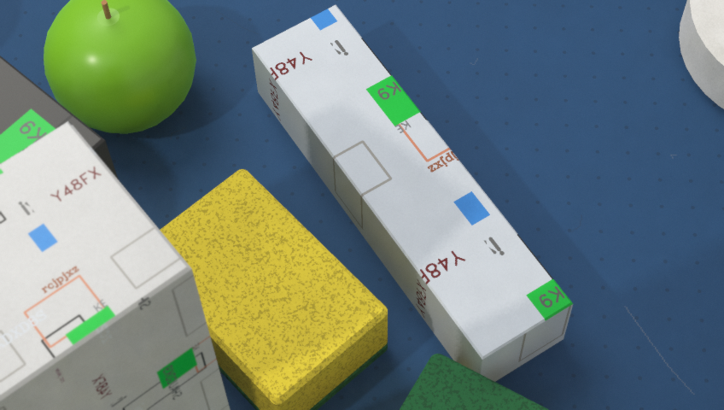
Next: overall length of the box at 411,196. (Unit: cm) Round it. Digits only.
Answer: 18
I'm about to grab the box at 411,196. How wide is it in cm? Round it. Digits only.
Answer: 5
